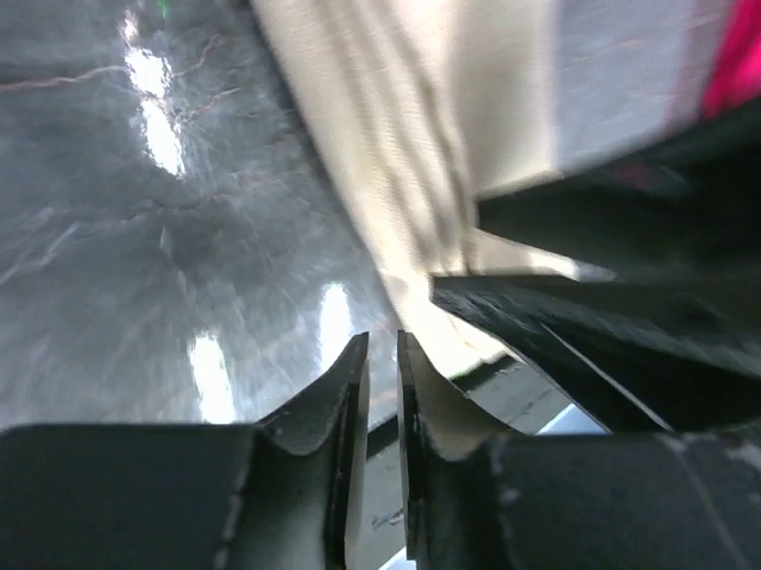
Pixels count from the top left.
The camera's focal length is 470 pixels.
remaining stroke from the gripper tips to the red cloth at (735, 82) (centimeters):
22.0
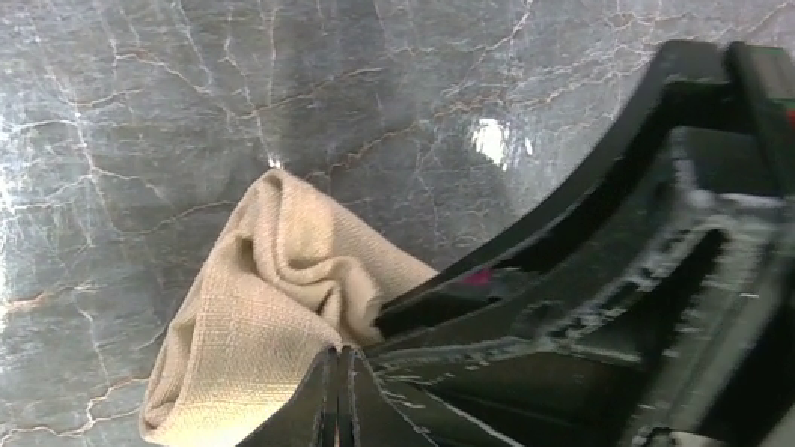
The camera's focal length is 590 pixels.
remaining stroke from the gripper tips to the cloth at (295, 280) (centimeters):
1.8
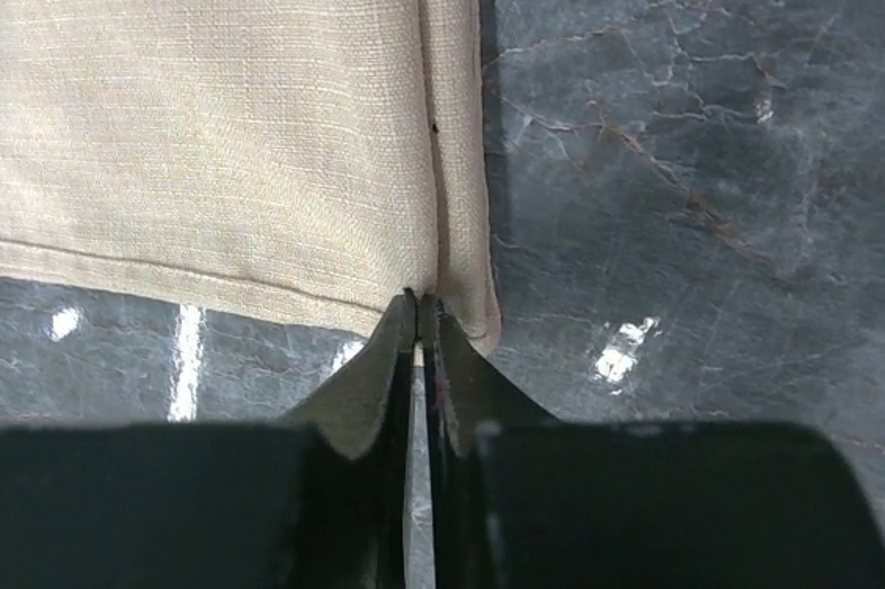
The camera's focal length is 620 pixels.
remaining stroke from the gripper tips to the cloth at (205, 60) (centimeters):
5.7
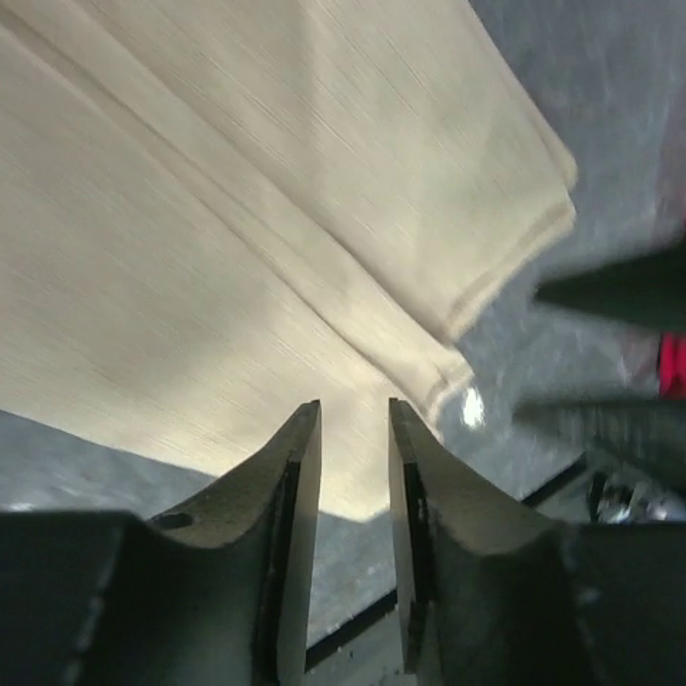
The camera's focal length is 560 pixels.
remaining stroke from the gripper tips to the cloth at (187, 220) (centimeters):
4.6
